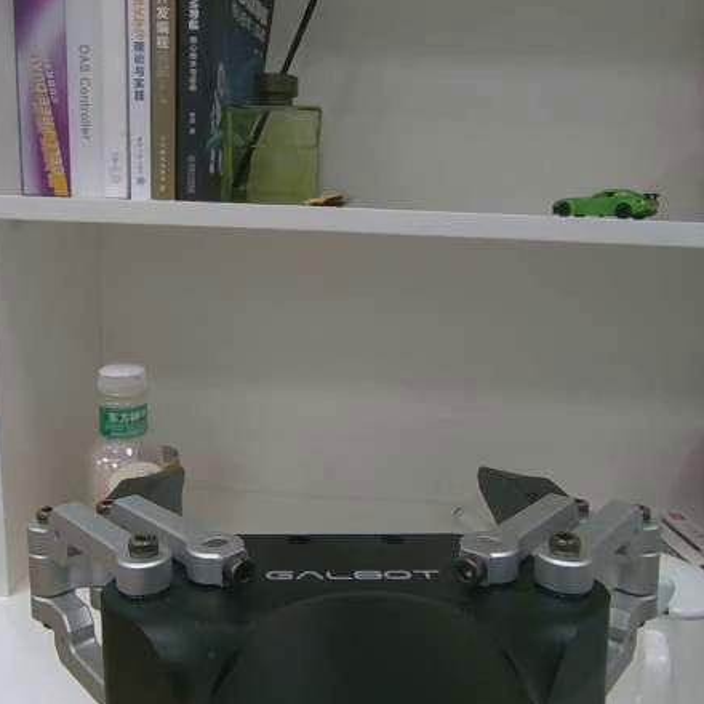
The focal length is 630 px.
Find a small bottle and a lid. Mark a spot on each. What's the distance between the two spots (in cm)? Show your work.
Small bottle: at (271, 135), depth ≈ 57.3 cm
Lid: at (117, 378), depth ≈ 52.5 cm
Difference in the image plane ≈ 25.2 cm
Depth difference = 57.3 - 52.5 = 4.8 cm
Distance = √(difference in the image plane² + depth difference²) = √(25.2² + 4.8²) = 25.7 cm
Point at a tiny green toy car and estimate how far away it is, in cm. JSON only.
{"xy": [623, 205], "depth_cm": 50.4}
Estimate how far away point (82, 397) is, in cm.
69.7
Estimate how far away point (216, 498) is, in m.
0.759
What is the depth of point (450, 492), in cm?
76.4
